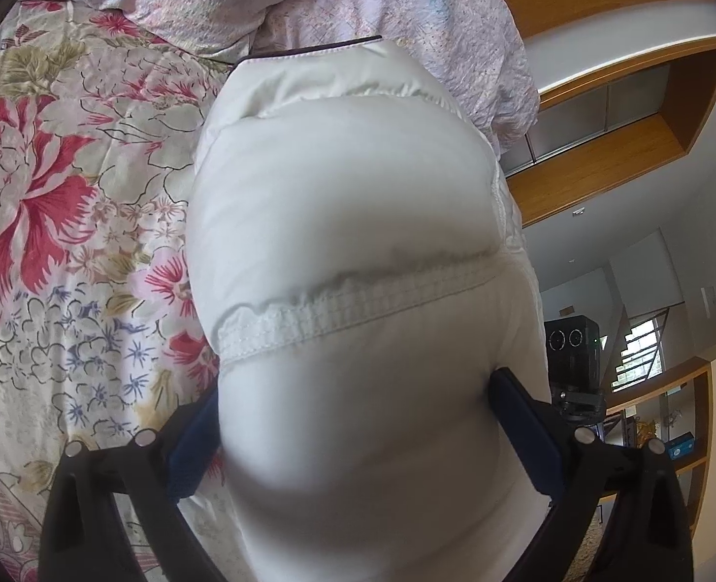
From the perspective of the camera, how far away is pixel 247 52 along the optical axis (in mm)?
190

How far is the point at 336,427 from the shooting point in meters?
0.082

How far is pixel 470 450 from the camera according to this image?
0.302ft

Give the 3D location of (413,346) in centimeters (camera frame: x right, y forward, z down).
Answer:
(1.8, 9.4, 1.8)

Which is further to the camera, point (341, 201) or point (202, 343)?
point (202, 343)

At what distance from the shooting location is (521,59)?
0.336 m

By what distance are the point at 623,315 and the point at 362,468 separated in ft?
15.173

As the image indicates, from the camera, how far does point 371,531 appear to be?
7.4 centimetres

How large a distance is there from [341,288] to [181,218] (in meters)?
0.099

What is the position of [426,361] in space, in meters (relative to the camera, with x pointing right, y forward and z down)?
(0.022, 0.095, 0.023)

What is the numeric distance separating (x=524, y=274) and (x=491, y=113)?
0.381 m

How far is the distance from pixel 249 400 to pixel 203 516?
0.063 metres

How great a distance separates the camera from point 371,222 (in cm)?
9.7

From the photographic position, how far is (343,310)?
0.089 meters

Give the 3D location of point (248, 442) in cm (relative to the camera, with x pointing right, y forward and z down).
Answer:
(-3.4, 8.1, 4.7)

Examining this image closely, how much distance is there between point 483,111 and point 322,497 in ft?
1.545

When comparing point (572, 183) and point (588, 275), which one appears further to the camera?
point (588, 275)

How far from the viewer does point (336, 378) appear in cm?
8.5

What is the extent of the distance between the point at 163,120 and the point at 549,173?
5.577 ft

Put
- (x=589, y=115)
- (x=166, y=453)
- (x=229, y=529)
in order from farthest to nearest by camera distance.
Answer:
(x=589, y=115) > (x=229, y=529) > (x=166, y=453)

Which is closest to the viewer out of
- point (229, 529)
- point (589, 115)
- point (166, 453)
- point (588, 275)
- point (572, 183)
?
point (166, 453)

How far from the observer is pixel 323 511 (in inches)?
2.94

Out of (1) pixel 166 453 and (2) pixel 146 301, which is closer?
(1) pixel 166 453
